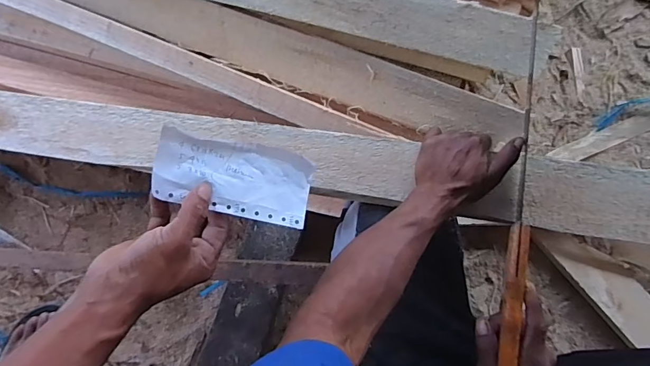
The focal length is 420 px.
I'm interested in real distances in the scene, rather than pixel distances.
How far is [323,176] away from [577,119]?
0.614 metres

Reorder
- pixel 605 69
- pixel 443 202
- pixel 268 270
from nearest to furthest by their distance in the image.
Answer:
pixel 443 202 → pixel 268 270 → pixel 605 69

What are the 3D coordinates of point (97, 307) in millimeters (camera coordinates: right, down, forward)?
(-162, 88, 301)

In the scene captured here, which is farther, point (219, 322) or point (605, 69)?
point (605, 69)

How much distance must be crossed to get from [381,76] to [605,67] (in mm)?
537

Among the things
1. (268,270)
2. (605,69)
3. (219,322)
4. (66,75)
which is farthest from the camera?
(605,69)

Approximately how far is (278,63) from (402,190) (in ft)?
1.097

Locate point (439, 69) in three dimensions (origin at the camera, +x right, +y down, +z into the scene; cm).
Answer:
(20.2, -19.9, 74.1)

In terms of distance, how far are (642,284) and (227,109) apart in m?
0.835

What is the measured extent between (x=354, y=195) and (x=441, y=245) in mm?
135

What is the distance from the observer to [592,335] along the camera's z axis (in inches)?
29.95

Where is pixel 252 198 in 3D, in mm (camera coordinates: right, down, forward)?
(-65, 14, 378)

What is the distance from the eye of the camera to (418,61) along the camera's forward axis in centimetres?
74.2

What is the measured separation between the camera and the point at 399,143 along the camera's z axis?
22.48 inches

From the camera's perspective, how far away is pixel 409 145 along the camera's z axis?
0.568 m

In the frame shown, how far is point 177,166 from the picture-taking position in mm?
365

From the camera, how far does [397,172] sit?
0.569 metres

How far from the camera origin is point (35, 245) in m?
0.786

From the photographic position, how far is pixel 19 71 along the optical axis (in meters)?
0.749

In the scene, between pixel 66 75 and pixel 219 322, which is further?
pixel 66 75

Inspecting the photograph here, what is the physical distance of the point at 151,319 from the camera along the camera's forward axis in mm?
762

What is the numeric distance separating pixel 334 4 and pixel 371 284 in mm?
476

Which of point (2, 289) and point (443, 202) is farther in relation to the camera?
point (2, 289)
